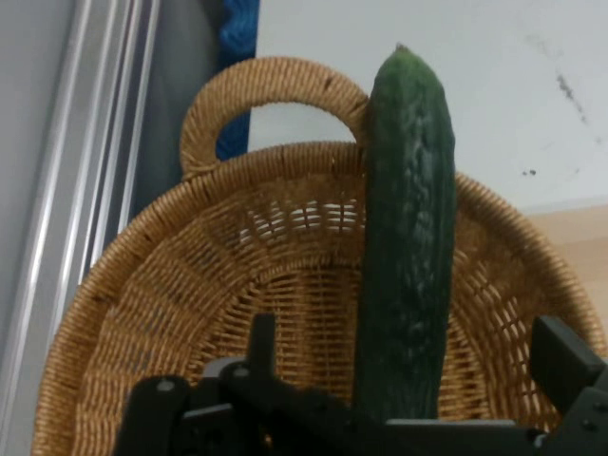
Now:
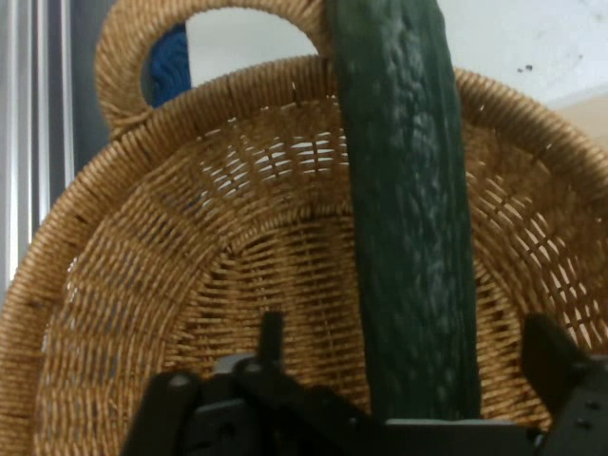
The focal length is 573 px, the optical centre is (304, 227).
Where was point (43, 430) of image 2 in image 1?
[84, 402]
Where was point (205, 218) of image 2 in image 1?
[242, 250]
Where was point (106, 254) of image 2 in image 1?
[159, 267]
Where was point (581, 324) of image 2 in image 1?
[534, 394]
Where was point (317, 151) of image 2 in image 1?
[344, 213]
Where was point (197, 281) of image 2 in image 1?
[226, 302]
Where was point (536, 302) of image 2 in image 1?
[501, 369]
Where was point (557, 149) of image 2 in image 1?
[529, 252]
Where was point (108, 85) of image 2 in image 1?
[190, 141]
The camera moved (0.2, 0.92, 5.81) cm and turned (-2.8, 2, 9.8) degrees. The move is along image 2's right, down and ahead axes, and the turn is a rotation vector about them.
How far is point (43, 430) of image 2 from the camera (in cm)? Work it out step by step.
Match in image 1: (84, 402)
Lens distortion: small
Corrected for the turn = (84, 402) rotated by (2.8, -2, -9.8) degrees = (95, 410)
Shift in x = 95 - 43 = 52 px
Pixels from centre = 95 - 304 = -209 px
Depth = (focal length * move right - pixels from centre * move ahead) / shift = (573 * 0.2 - (-209) * 5.81) / 52 = (114.6 - (-1214.29)) / 52 = 1328.89 / 52 = 25.6 cm
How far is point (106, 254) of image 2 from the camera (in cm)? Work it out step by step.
Match in image 1: (159, 267)
Lens distortion: small
Corrected for the turn = (159, 267) rotated by (2.8, -2, -9.8) degrees = (145, 265)
Shift in x = 145 - 106 = 39 px
Pixels from centre = 145 - 304 = -159 px
Depth = (focal length * move right - pixels from centre * move ahead) / shift = (573 * 0.2 - (-159) * 5.81) / 39 = (114.6 - (-923.79)) / 39 = 1038.39 / 39 = 26.6 cm
